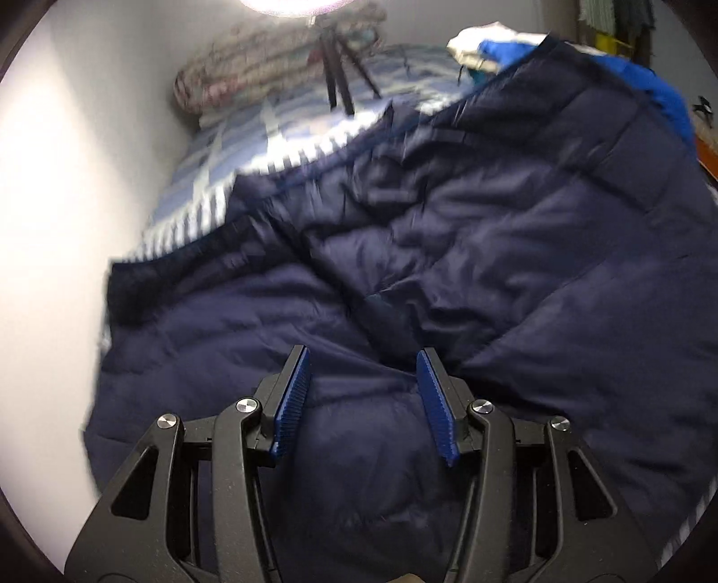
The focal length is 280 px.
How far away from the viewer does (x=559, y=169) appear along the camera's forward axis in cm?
15.8

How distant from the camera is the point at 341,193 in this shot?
0.21 m

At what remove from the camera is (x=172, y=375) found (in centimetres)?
14.8

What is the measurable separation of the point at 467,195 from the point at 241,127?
1.999 ft

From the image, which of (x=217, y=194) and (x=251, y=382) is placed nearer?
(x=251, y=382)

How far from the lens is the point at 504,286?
0.13 metres

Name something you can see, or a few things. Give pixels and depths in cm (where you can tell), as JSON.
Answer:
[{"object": "bed", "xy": [234, 180]}, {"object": "black tripod", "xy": [337, 76], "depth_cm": 35.8}, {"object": "puffy navy quilted jacket", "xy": [449, 251], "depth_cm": 15.5}, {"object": "white wall", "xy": [67, 202]}]

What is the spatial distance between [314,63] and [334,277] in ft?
2.80

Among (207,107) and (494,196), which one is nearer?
(494,196)

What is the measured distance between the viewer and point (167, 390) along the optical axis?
0.461 ft

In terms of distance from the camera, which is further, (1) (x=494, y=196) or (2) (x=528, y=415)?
(1) (x=494, y=196)

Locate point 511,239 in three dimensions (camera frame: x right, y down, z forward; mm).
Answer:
(89, -28, 144)

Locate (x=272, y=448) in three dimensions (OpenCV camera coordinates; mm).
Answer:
(-24, 45, 66)

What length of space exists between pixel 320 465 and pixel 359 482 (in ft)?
0.06

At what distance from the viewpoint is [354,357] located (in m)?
0.14

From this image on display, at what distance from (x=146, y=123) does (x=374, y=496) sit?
0.82 metres

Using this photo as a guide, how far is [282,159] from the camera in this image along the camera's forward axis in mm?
352

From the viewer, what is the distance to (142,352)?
6.59 inches
